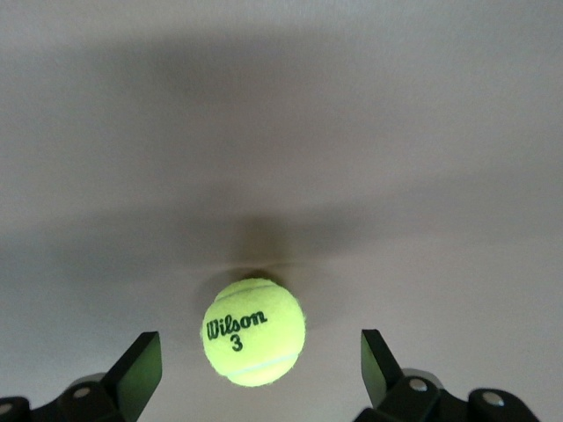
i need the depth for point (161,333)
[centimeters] ~27.8 cm
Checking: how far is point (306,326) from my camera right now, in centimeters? ~27.8 cm
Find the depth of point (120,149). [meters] ~0.201 m
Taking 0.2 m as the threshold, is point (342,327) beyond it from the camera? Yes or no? Yes
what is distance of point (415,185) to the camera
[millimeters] ~216 mm
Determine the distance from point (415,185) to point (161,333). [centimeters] ~22.7 cm
